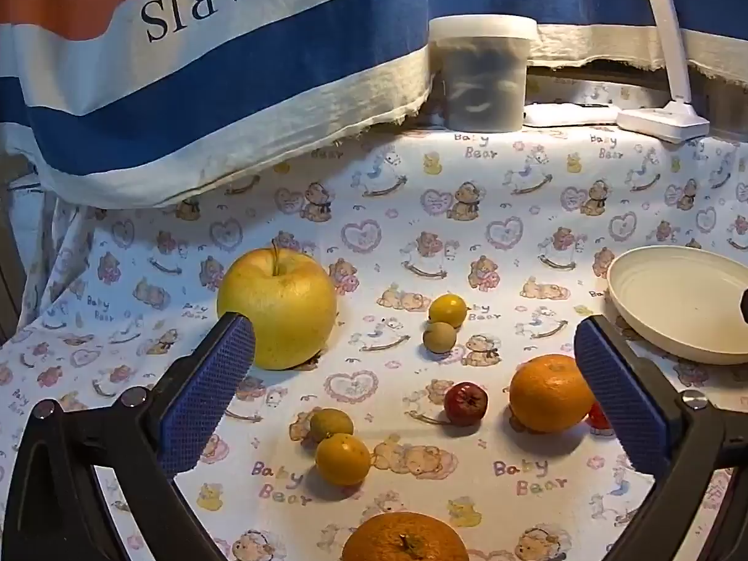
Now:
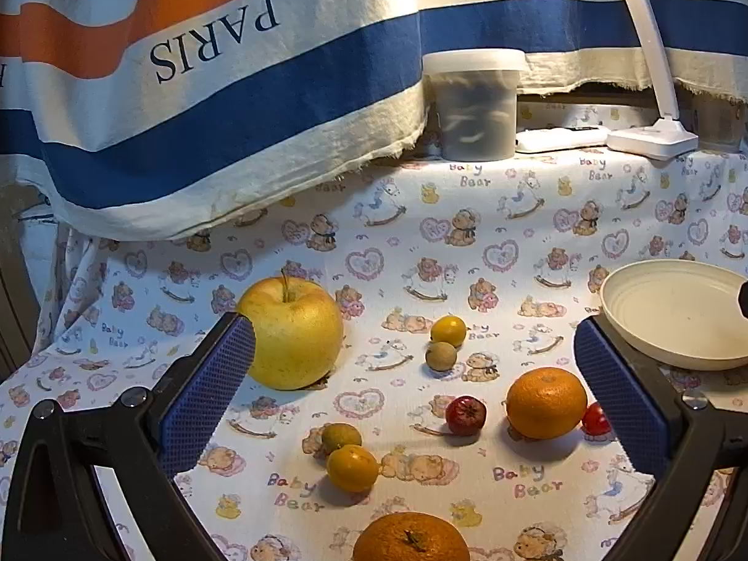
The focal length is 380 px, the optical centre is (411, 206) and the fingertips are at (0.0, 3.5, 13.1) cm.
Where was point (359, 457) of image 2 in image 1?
[350, 448]
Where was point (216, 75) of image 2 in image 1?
[211, 33]
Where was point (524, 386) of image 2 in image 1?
[530, 374]
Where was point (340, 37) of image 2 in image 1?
out of view
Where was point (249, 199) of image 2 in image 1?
[241, 164]
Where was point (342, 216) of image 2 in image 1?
[339, 185]
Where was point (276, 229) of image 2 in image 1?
[268, 198]
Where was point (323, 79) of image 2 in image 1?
[323, 39]
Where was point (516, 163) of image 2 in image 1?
[524, 136]
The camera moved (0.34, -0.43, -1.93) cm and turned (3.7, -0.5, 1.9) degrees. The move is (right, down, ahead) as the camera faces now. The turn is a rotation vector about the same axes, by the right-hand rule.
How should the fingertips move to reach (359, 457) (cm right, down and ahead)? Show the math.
Match in image 1: (350, 448)
Lens distortion: too large to triangulate
Estimated depth ≈ 16.8 cm
Right of the camera ≈ -2.8 cm
Down from the camera ≈ 13.3 cm
Offset = (right, down, depth) - fingertips = (-2.8, 13.3, 16.8) - (0.0, 3.5, 13.1) = (-2.8, 9.8, 3.7) cm
Would closing now pinch that exact spot? no
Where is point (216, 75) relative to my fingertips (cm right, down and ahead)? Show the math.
Match in image 1: (211, 33)
Lens distortion: too large to triangulate
Estimated depth ≈ 27.7 cm
Right of the camera ≈ -16.4 cm
Down from the camera ≈ -11.0 cm
Offset = (right, down, depth) - fingertips = (-16.4, -11.0, 27.7) - (0.0, 3.5, 13.1) = (-16.4, -14.5, 14.6) cm
Would closing now pinch that exact spot? no
